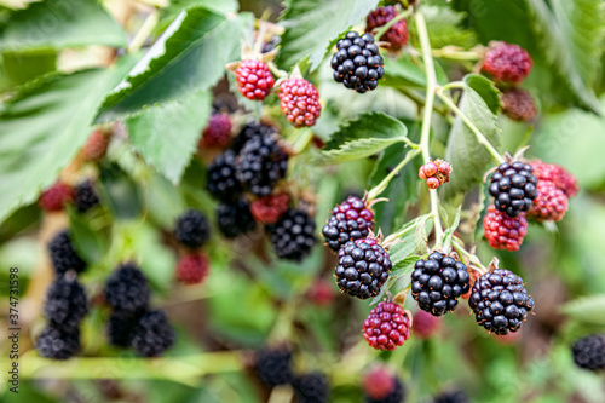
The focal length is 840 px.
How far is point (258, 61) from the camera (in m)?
0.283
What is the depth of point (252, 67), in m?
0.279
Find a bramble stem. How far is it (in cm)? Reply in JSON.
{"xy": [427, 116], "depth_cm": 27.4}
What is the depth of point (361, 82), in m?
0.266
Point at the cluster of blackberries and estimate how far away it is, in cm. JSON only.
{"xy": [136, 314], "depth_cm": 40.9}
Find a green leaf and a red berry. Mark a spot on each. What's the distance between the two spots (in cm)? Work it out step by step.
Green leaf: at (177, 63), depth: about 29.6 cm
Red berry: at (299, 102), depth: about 27.1 cm
Difference across the image: about 4.6 cm
Depth difference = 29.6 - 27.1 = 2.5 cm
Straight-line distance = sqrt(difference across the image^2 + depth difference^2) = sqrt(4.6^2 + 2.5^2) = 5.2 cm
